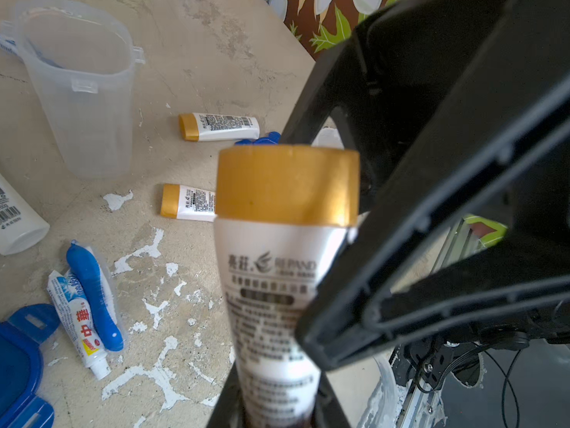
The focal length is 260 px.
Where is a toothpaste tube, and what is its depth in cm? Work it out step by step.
Position in the image: (65, 289)
Endpoints: (57, 271), (103, 378)
Span in the image = √((103 − 57)² + (378 − 271)²) = 116 px
Real span ≈ 10.0 cm
Distance = focal length × real span / span in the image = 260 × 10.0 / 116 = 22.4 cm
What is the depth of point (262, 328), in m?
0.06
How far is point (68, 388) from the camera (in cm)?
22.2
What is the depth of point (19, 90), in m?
0.30
